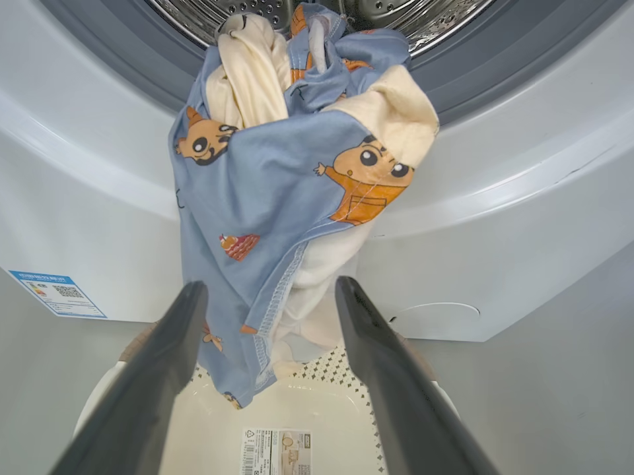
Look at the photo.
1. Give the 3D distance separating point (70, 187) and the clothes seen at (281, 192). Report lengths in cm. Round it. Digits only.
16
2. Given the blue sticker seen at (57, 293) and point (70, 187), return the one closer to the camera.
point (70, 187)
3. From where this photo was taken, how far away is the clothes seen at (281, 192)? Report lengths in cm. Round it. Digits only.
14
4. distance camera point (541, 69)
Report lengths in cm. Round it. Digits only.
17
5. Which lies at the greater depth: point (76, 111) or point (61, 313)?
point (61, 313)
